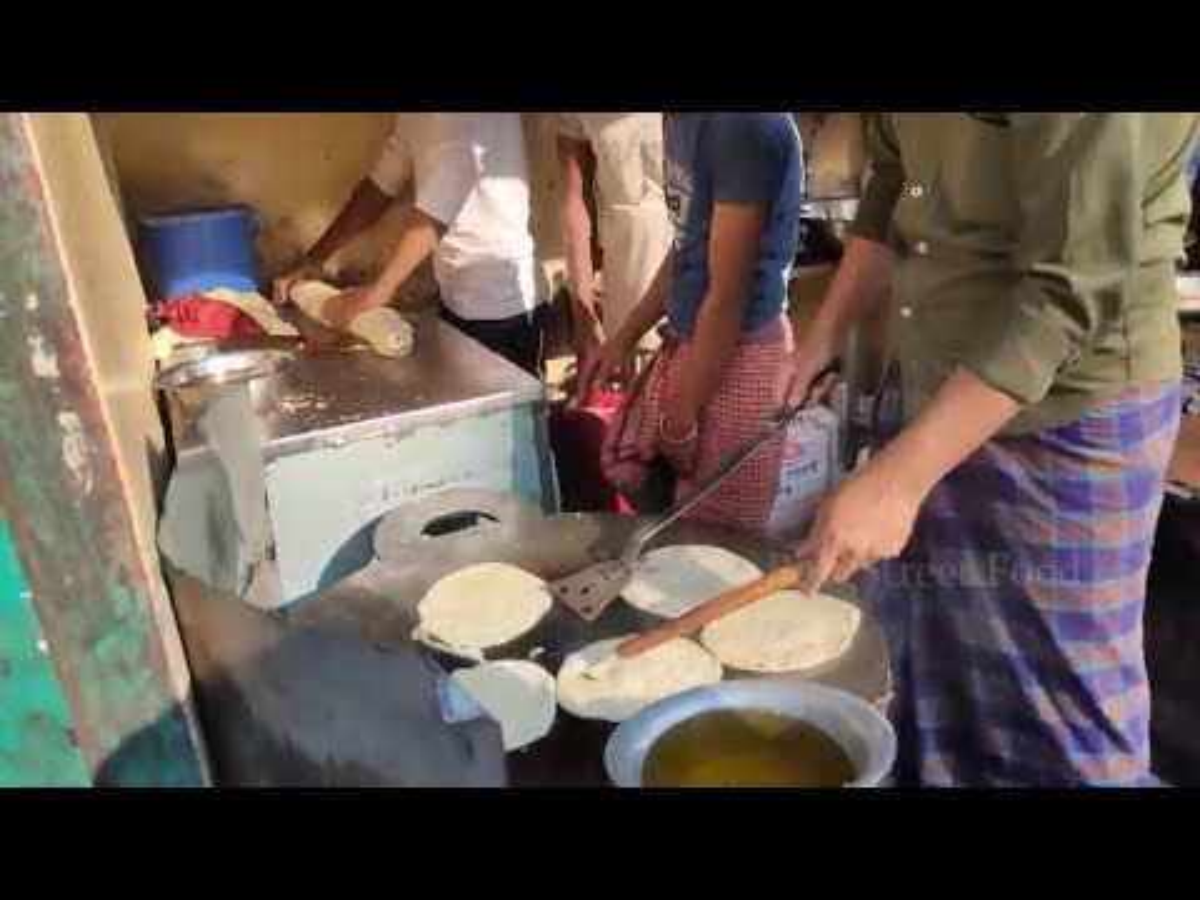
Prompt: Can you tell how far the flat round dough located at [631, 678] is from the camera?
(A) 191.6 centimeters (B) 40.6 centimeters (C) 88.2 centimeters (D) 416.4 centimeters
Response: A

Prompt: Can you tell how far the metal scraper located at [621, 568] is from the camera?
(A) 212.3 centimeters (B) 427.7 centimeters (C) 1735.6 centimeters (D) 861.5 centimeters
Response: A

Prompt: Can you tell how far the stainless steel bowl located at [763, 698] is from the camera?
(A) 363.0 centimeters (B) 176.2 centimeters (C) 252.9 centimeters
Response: B

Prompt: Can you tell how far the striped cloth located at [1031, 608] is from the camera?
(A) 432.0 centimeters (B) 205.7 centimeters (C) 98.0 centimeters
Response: B

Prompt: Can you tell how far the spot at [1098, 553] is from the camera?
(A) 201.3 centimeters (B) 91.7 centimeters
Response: A

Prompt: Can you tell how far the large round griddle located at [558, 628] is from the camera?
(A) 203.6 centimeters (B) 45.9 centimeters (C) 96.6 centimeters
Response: A

